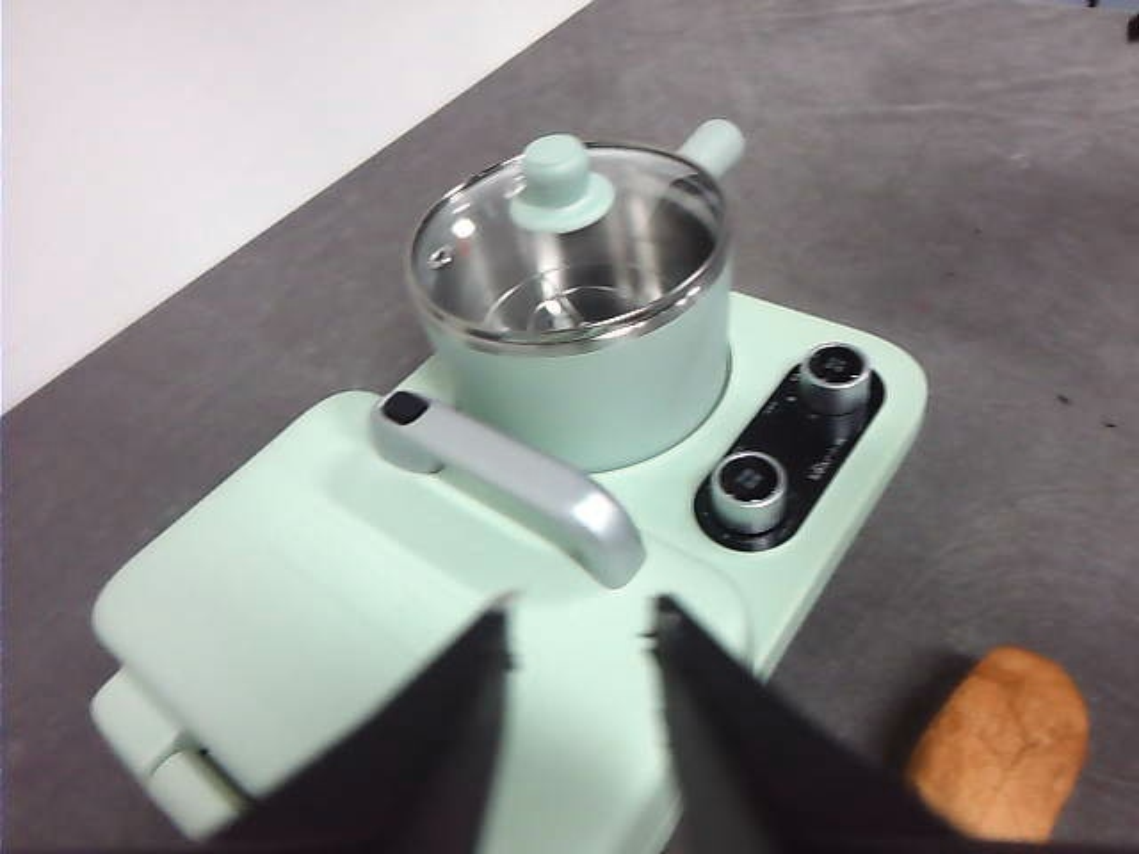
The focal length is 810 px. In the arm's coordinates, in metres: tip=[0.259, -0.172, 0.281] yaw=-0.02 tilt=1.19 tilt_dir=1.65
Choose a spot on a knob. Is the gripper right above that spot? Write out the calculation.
Knob: pixel (550, 180)
Going straight down, the gripper lands: below the image
Error right in the image ≈ -0.028 m
Error up in the image ≈ 0.267 m
Image right, in the arm's axes = (cos(yaw), sin(yaw)) = (cos(-0.02), sin(-0.02)) = (1.000, -0.020)
Image up, in the arm's axes = (-sin(yaw), cos(yaw)) = (0.020, 1.000)
Move = error right × image right + error up × image up = -0.028 × (1.000, -0.020) + 0.267 × (0.020, 1.000) = (-0.023, 0.268) m
New position = tip + move = (0.259, -0.172) + (-0.023, 0.268) = (0.236, 0.096) m
Length of the move = √((-0.023)² + 0.268²) = 0.269 m
Lined up (within 0.02 m)? 0.269 ≥ 0.02, so no
